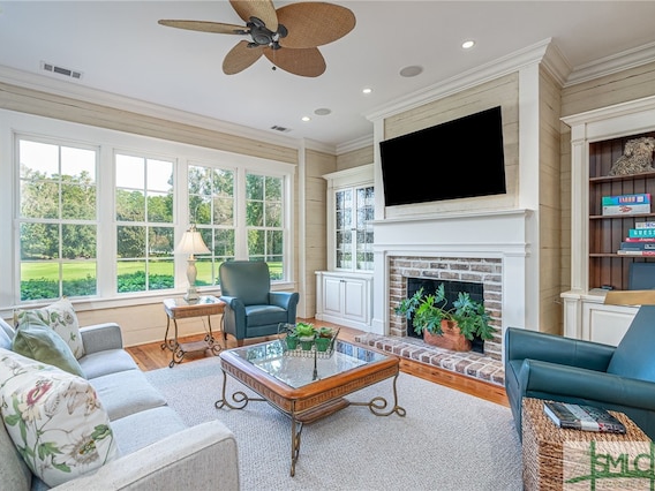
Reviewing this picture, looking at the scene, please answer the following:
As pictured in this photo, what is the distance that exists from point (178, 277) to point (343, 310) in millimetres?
2416

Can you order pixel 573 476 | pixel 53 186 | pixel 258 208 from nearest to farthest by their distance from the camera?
pixel 573 476, pixel 53 186, pixel 258 208

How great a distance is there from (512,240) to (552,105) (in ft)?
4.67

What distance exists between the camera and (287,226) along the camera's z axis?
5.59 m

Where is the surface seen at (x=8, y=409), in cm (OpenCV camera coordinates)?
(-94, 48, 96)

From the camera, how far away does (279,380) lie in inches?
78.1

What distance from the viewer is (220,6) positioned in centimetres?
246

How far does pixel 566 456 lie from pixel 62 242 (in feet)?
15.0

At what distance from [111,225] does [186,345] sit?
1666mm

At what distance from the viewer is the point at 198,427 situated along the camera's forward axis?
113 centimetres

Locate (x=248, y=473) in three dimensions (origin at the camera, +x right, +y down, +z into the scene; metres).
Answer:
(-0.42, 1.21, 1.80)

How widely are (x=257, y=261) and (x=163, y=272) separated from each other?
1.26 metres

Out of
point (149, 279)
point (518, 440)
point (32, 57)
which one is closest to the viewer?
point (518, 440)

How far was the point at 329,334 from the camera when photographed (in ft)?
7.83

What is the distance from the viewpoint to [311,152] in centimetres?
572

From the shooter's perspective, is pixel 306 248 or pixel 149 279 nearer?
pixel 149 279

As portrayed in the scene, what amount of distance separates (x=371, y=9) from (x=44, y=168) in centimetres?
364

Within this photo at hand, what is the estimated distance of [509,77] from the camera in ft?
11.0

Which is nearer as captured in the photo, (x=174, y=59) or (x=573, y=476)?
(x=573, y=476)

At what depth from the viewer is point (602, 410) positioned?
1.60 m

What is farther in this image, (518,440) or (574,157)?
(574,157)

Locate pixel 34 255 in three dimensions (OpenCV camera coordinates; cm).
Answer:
(-311, 10, 348)

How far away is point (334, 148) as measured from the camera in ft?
19.7
